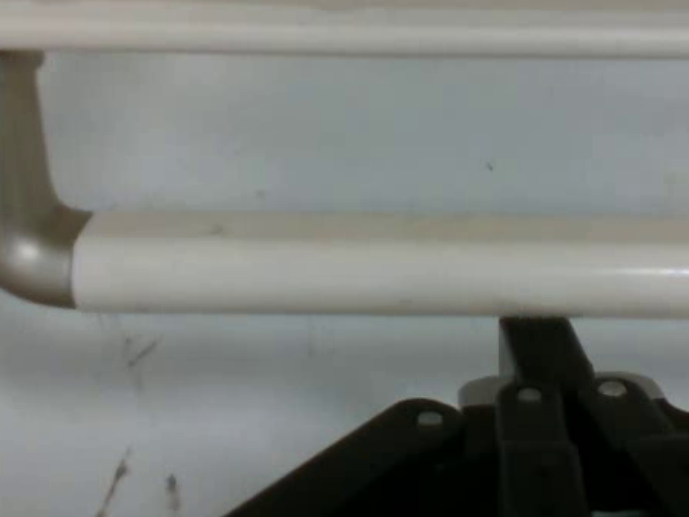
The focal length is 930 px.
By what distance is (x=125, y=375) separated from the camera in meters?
0.28

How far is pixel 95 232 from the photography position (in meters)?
0.17

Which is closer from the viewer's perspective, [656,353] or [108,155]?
[656,353]

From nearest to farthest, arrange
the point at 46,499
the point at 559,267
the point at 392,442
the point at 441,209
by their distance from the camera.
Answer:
the point at 392,442 → the point at 559,267 → the point at 46,499 → the point at 441,209

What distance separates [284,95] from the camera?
1.083 ft

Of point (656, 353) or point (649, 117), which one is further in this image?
point (649, 117)

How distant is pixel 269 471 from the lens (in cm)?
26.3

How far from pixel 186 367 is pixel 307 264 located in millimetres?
131

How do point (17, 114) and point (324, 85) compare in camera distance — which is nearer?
point (17, 114)

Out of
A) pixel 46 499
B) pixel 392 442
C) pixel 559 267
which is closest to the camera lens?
pixel 392 442

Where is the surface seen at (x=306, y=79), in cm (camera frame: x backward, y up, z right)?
(-33.3, 6.4, -1.4)

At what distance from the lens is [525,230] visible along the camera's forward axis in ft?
0.53

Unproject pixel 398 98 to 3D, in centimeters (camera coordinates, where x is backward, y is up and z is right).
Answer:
(-32.8, 5.7, 1.9)

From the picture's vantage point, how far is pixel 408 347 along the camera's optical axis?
0.918 feet

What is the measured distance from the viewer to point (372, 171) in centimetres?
31.3

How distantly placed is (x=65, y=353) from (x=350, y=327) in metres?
0.09

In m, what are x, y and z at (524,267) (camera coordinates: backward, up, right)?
(-0.158, -0.002, 0.031)

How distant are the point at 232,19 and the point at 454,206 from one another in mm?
173

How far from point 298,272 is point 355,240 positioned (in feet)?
0.04

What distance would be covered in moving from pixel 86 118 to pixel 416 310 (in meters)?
0.20

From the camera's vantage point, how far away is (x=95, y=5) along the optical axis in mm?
145

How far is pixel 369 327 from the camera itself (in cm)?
28.4

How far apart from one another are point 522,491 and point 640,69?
25.3 cm
